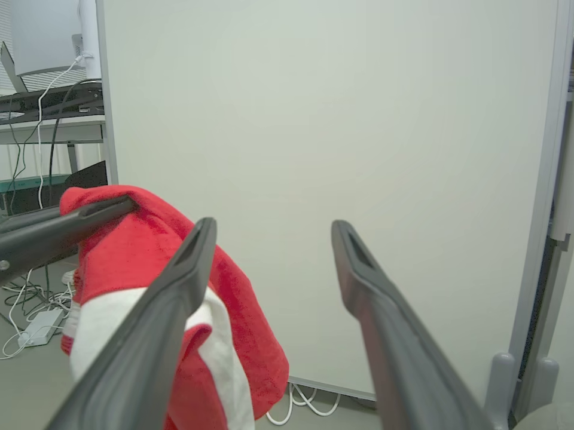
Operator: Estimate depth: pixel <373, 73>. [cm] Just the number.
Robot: 56.0
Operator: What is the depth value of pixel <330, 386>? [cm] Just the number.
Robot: 73.0
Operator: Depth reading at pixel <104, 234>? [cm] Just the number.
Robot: 15.5
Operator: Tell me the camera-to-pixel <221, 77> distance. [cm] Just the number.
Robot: 64.5
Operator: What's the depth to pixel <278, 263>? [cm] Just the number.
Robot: 70.0
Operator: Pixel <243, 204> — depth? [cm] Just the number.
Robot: 69.3
